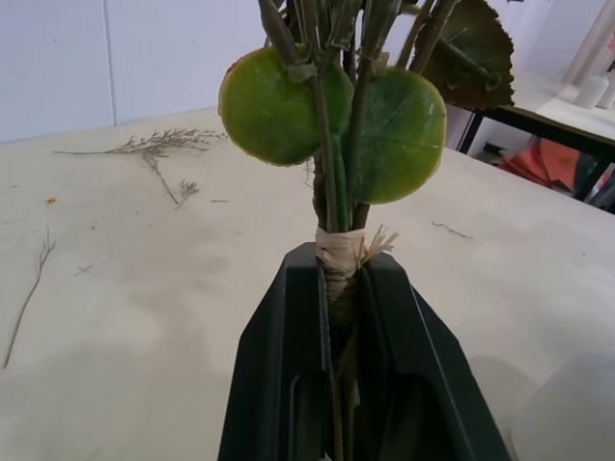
Say the depth of the straw-coloured binding seen at x=340, y=253.
8.2 cm
In three-dimensional space, how far apart are the surface at x=245, y=95 and the straw-coloured binding seen at x=340, y=253?
3.8 cm
Report the depth value at the surface at x=407, y=80.
7.8 cm
Along the viewing direction, how far away is the surface at x=245, y=95?
7.7 cm
